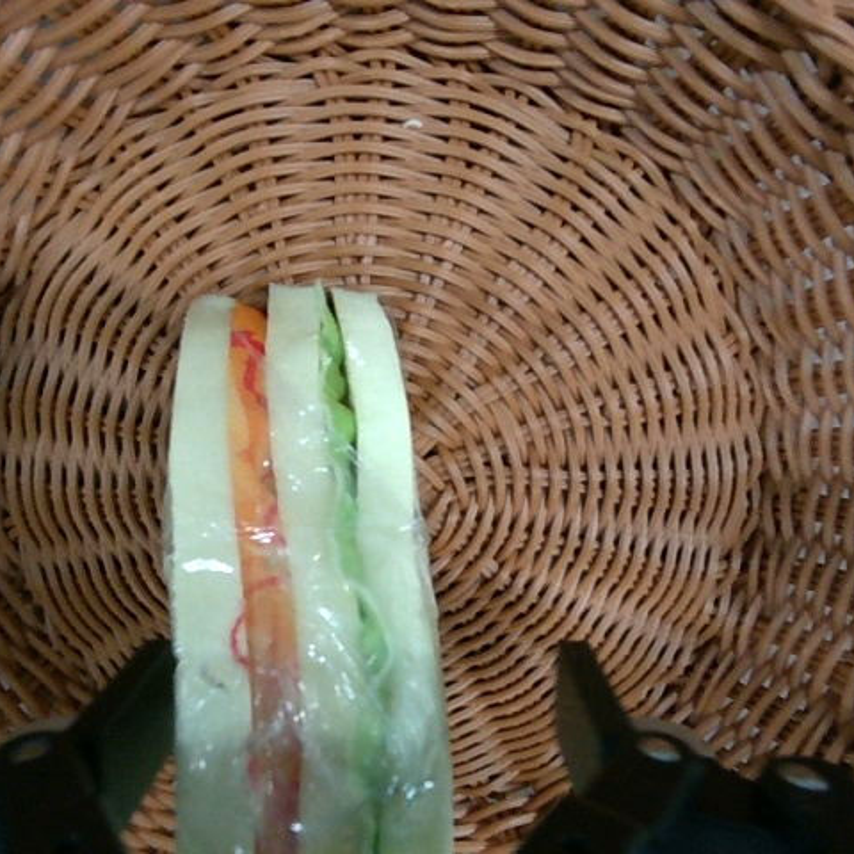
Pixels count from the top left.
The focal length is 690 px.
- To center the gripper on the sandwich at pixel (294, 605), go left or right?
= left
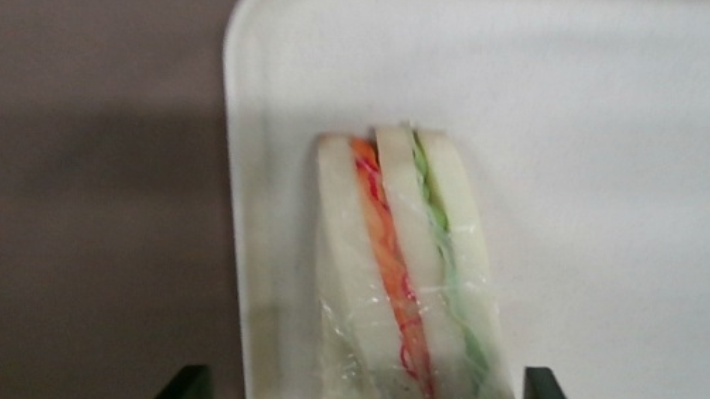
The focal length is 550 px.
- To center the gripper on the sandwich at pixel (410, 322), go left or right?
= right
